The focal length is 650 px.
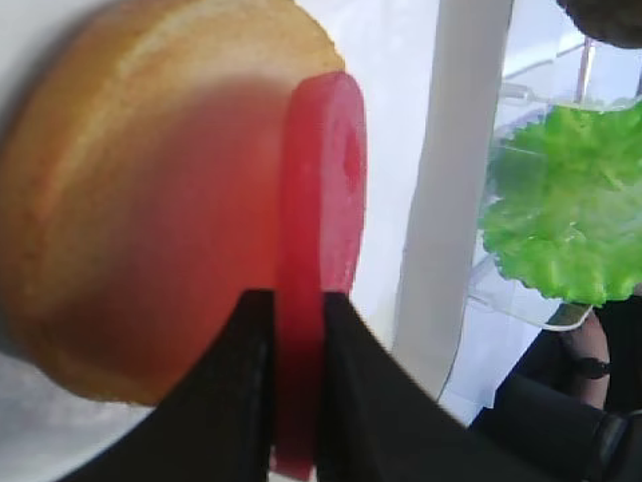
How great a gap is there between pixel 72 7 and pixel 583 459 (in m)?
0.459

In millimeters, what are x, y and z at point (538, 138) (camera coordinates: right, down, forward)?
(101, -48, 309)

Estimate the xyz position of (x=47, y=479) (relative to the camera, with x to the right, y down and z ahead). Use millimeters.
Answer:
(-59, 52, 146)

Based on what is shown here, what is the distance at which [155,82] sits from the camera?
112 millimetres

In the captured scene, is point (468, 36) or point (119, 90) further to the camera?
point (468, 36)

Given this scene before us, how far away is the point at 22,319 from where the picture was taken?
11.0cm

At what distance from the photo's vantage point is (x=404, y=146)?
9.20 inches

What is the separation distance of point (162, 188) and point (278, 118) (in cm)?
3.0

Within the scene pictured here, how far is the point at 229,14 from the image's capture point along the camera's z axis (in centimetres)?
12.1

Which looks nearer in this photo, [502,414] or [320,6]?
[320,6]

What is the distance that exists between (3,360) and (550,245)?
10.71 inches

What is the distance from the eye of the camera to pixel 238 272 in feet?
0.434

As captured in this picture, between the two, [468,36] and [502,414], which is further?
[502,414]

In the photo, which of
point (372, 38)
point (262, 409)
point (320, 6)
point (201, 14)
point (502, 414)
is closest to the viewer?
point (262, 409)

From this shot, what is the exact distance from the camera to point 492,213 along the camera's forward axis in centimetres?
32.9

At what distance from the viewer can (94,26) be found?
0.112 metres

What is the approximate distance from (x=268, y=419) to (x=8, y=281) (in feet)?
0.160

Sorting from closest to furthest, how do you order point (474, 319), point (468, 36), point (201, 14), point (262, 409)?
point (262, 409) < point (201, 14) < point (468, 36) < point (474, 319)

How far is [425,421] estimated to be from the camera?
0.254 ft

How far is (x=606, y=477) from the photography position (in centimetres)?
45.5

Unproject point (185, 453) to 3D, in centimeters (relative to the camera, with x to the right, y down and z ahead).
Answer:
(-1.4, 2.1, 6.8)

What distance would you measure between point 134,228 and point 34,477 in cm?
6.7

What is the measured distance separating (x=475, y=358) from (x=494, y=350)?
0.037 m
